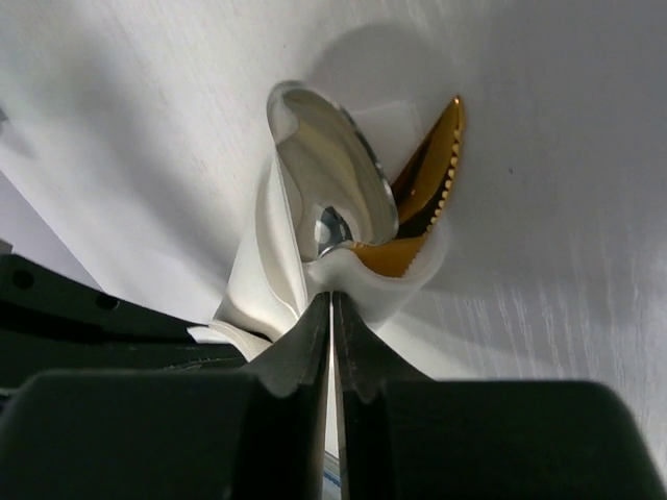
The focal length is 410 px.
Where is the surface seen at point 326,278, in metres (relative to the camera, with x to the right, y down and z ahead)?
(-0.002, 0.010, 0.143)

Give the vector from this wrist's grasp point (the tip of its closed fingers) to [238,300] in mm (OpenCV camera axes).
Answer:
(-46, 8, 55)

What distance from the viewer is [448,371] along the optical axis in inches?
7.14

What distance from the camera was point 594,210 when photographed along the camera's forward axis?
102 millimetres

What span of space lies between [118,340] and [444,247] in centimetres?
14.5

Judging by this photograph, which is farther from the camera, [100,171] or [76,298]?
[100,171]

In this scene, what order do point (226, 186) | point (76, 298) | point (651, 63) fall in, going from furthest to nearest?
point (226, 186) → point (76, 298) → point (651, 63)

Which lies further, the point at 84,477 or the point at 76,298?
the point at 76,298

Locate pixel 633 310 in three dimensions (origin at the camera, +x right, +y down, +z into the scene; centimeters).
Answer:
(8.5, 1.7, 11.2)

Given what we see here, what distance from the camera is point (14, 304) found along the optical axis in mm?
148

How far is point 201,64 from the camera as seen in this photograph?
0.159 meters

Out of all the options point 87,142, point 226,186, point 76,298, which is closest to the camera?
point 76,298

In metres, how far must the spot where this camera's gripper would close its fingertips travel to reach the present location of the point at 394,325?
0.050

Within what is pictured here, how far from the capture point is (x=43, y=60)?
243 millimetres

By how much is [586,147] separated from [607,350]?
0.069m

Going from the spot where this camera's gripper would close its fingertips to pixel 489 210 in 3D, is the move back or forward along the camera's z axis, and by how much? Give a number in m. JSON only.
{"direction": "back", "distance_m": 0.030}

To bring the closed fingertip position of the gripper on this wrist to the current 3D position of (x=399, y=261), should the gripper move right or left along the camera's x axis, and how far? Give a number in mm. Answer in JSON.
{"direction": "right", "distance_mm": 24}

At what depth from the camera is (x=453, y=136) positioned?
0.349 feet

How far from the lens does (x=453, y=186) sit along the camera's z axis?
121mm

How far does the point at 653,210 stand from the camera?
0.309 feet

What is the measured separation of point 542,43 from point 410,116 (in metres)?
0.038

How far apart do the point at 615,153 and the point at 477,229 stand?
0.139 ft

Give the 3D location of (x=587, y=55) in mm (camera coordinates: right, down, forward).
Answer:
(54, -41, 84)

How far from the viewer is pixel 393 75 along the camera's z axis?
11.3 centimetres

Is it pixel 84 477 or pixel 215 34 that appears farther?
pixel 215 34

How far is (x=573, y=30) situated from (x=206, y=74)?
0.425ft

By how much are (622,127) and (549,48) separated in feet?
0.078
